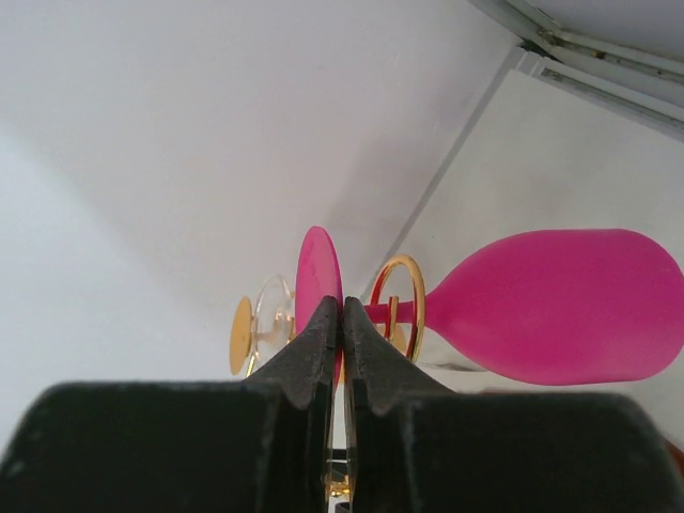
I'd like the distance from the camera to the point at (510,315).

The depth of the point at (510,315) is 6.9 in.

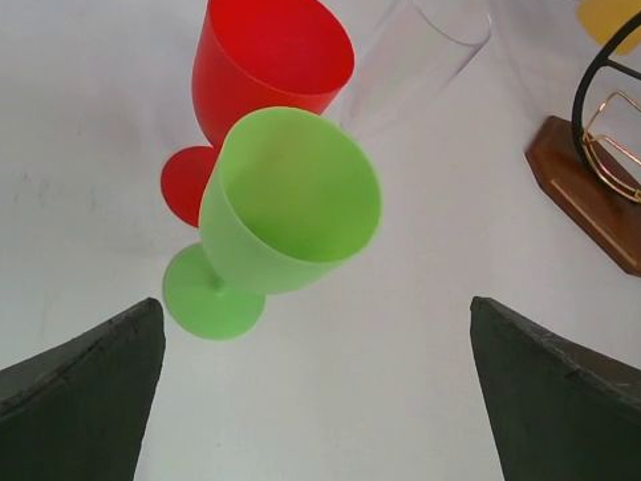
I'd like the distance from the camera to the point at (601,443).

The depth of the point at (601,443) is 3.1 in.

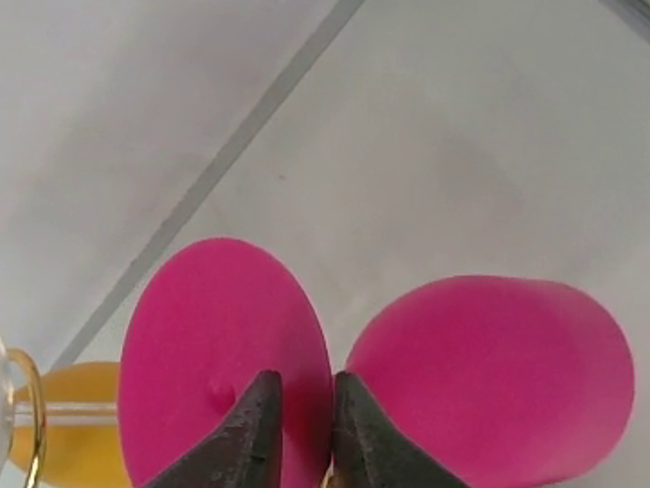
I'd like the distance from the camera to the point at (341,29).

The depth of the point at (341,29) is 21.5 in.

